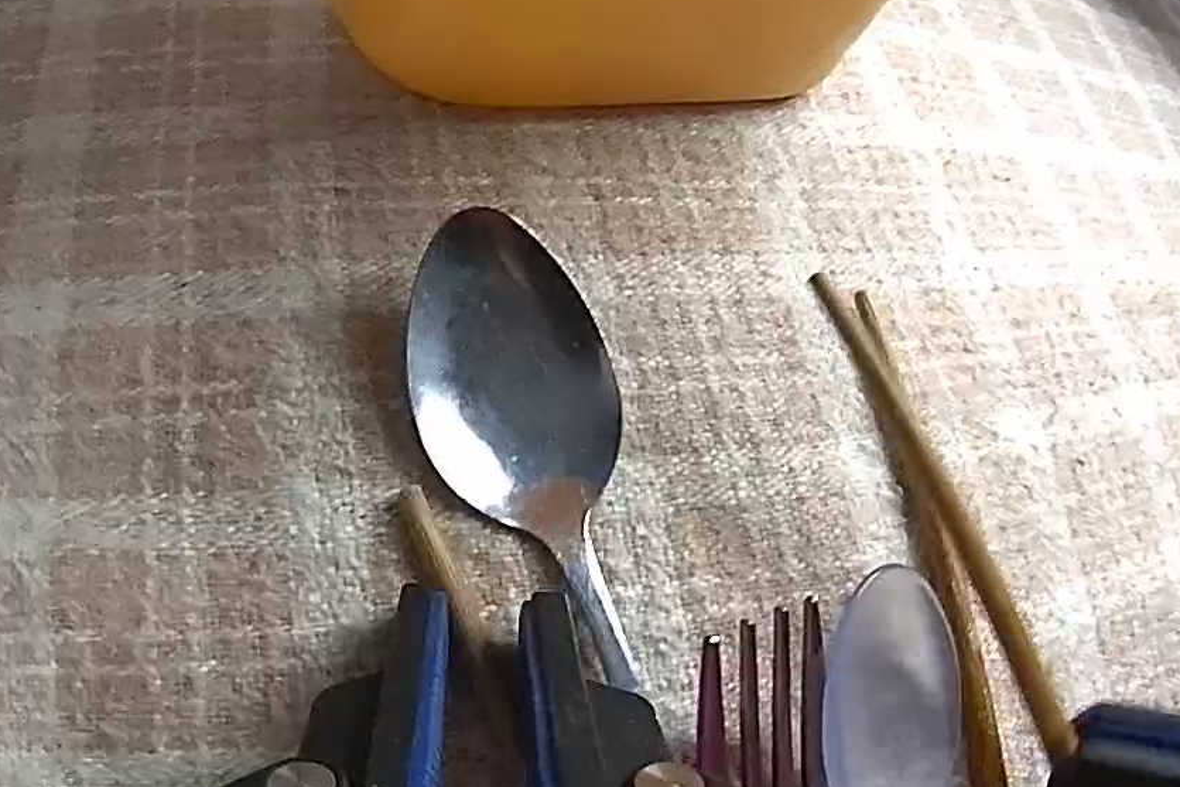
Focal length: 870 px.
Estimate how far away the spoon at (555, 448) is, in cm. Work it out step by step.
Actual span ≈ 3.0 cm
Edge pixels: (444, 480), (620, 430)
Span in pixels = √((620 - 444)² + (480 - 430)²) = 183 px
Depth = focal length × actual span / span in pixels = 870 × 3.0 / 183 = 14.3 cm
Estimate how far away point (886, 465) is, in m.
0.150
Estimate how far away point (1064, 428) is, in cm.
16.2
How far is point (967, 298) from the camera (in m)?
0.172
